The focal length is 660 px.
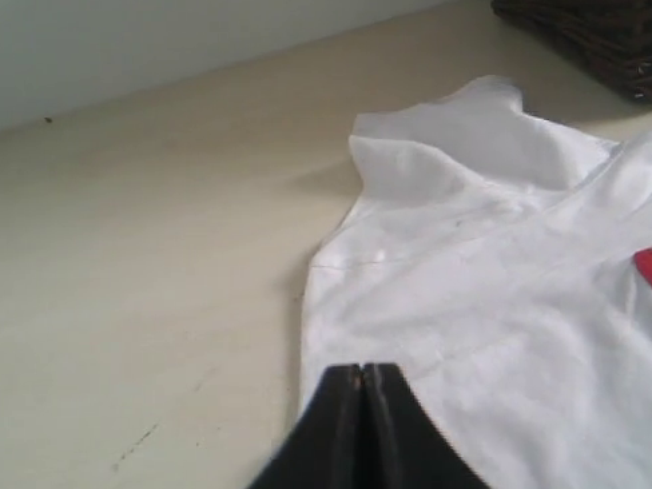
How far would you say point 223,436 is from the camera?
0.32 metres

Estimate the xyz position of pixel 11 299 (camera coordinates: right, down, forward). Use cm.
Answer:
(-20.7, 3.6, 44.8)

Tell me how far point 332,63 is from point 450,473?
56.3 centimetres

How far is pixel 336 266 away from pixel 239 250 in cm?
7.2

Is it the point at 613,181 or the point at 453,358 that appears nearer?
the point at 453,358

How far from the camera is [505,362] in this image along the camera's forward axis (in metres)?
0.29

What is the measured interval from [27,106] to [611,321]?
0.58 meters

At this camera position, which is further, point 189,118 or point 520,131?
point 189,118

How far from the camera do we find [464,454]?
0.881 ft

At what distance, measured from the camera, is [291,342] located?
0.35 metres

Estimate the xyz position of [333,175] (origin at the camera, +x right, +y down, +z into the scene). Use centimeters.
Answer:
(0.5, -4.9, 46.3)

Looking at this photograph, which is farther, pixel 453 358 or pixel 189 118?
pixel 189 118

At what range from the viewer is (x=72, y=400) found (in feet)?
1.19

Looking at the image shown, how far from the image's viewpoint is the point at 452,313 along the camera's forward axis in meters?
0.33

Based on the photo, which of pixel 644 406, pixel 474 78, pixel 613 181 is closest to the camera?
pixel 644 406

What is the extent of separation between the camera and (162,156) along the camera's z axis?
55.0 cm

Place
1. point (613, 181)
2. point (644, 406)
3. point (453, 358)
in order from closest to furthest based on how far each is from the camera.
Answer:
point (644, 406)
point (453, 358)
point (613, 181)

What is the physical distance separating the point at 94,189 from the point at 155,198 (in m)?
0.07

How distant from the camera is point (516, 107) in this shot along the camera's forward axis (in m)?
0.45

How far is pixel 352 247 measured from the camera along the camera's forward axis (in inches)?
15.58

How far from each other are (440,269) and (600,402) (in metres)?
0.11

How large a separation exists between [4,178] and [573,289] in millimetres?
495

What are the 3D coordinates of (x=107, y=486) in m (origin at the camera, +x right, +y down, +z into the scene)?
(-0.100, 0.112, 0.312)
